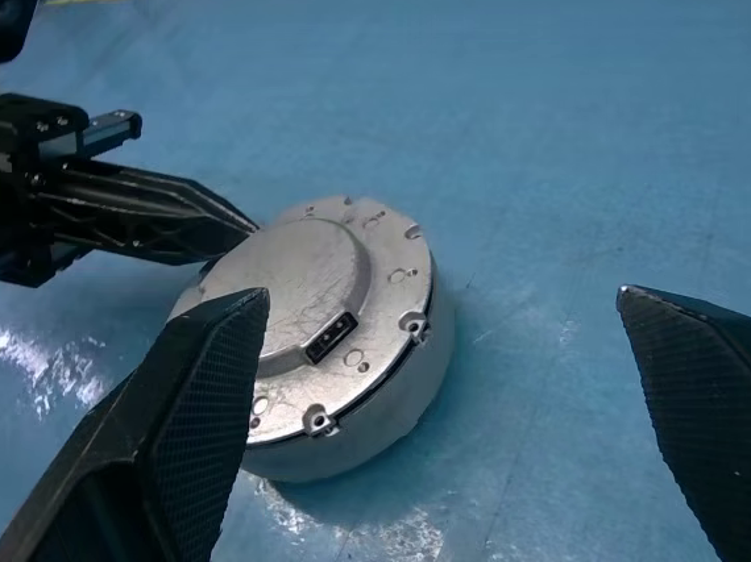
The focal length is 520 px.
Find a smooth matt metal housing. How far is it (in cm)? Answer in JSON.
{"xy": [378, 416], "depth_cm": 14.0}
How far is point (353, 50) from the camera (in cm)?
34.8
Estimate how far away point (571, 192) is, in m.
0.210
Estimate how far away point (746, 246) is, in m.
0.172
